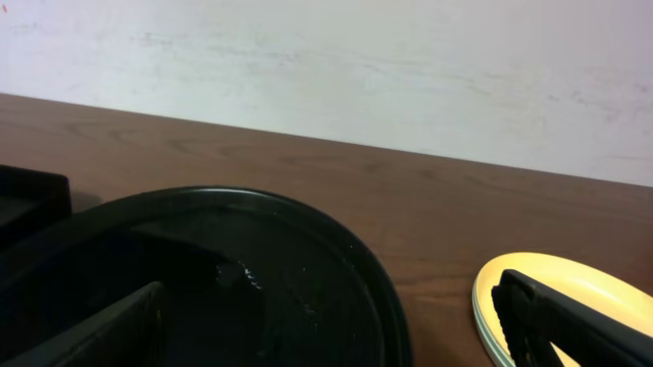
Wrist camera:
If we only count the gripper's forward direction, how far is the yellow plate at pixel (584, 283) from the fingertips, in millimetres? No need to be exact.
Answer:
Roughly 184 millimetres.
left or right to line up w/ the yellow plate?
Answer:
Right.
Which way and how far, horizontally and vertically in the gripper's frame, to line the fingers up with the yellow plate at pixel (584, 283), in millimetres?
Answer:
258 millimetres to the right, 156 millimetres down.
